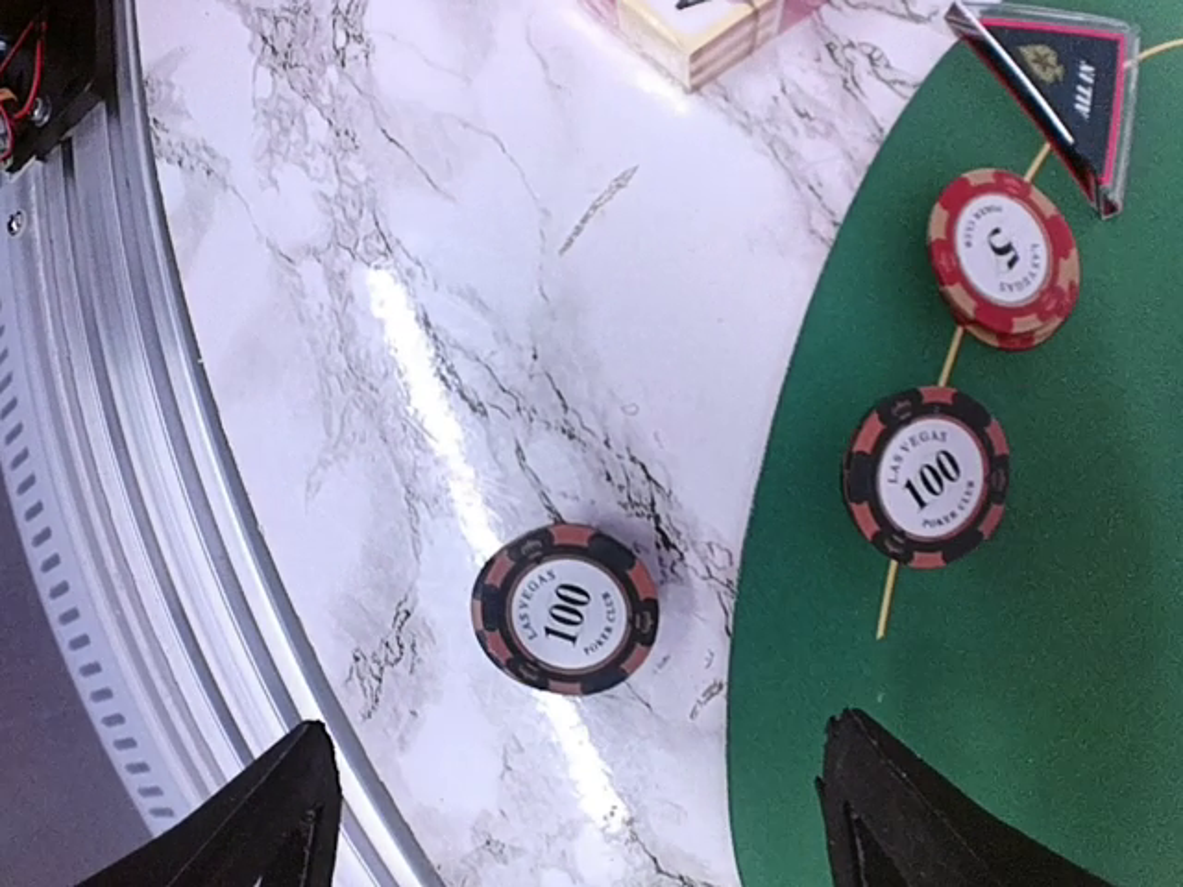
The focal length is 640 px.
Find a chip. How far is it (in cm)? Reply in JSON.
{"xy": [564, 601], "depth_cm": 13.7}
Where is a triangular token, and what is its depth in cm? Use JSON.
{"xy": [1065, 63], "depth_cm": 11.7}
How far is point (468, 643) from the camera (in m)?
0.16
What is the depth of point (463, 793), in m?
0.16
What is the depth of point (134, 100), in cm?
17.0
